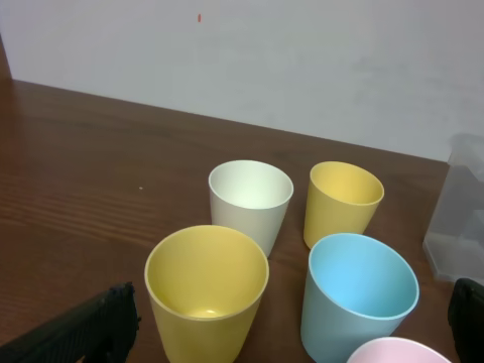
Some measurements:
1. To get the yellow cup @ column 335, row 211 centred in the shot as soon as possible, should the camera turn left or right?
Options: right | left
right
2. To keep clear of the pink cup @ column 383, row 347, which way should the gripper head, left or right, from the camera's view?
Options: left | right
left
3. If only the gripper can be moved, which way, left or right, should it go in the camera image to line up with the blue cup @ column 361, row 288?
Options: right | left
right
